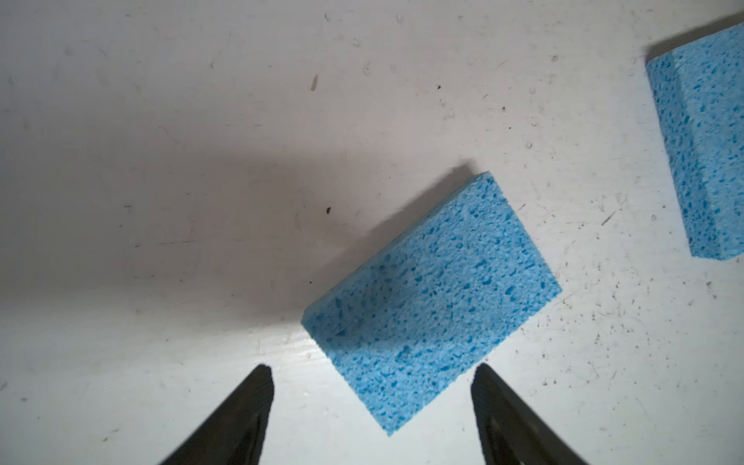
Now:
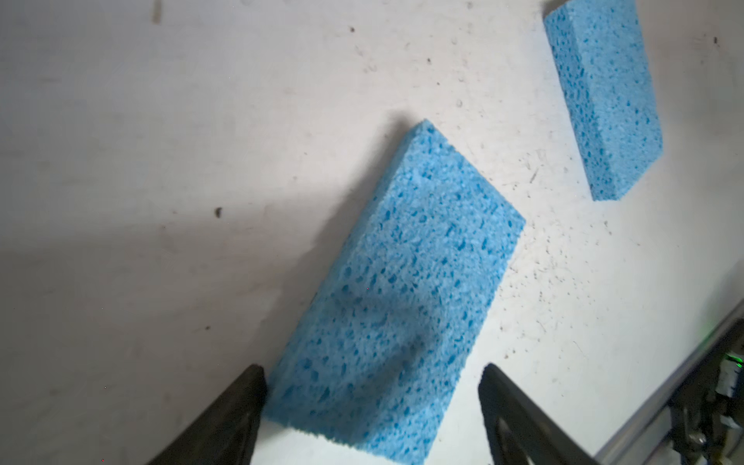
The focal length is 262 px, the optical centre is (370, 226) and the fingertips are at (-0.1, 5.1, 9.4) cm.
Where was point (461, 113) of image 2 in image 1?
[530, 154]
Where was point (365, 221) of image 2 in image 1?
[413, 229]
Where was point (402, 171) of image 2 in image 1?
[454, 203]
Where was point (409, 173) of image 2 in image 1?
[460, 206]
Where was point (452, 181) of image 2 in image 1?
[495, 227]
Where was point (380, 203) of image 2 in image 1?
[429, 220]
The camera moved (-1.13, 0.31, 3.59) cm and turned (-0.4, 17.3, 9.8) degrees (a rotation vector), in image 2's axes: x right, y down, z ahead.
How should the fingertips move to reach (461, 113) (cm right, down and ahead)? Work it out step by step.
Match in image 1: (530, 154)
Lens distortion: small
Without the rotation = (530, 154) rotated by (0.4, -17.3, -9.8) degrees = (424, 143)
Shift in x = 424 - 461 = -37 px
Pixels from centre = 424 - 370 = 54 px
Depth = (focal length * move right - pixels from centre * move ahead) / shift = (262 * (-1.13) - 54 * 3.59) / (-37) = (-296.06 - 193.86) / (-37) = -489.92 / (-37) = 13.2 cm
Right of the camera: about 4.6 cm
Down from the camera: about -5.3 cm
Offset = (right, down, depth) - fingertips = (4.6, -5.3, 13.2) - (-0.1, 5.1, 9.4) = (4.7, -10.4, 3.8) cm
Would the fingertips close on that exact spot? no
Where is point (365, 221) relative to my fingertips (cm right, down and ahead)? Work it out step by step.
Match in image 1: (413, 229)
Lens distortion: small, but non-square pixels can throw off triangulation
Estimated depth: about 10.2 cm
Right of the camera = (x - centre x) * depth / focal length = (365 - 370) * 10.2 / 262 = -0.2 cm
Down from the camera = (y - centre y) * depth / focal length = (221 - 226) * 10.2 / 262 = -0.2 cm
Offset = (right, down, depth) - fingertips = (-0.2, -0.2, 10.2) - (-0.1, 5.1, 9.4) = (-0.1, -5.3, 0.8) cm
Would the fingertips close on that exact spot? no
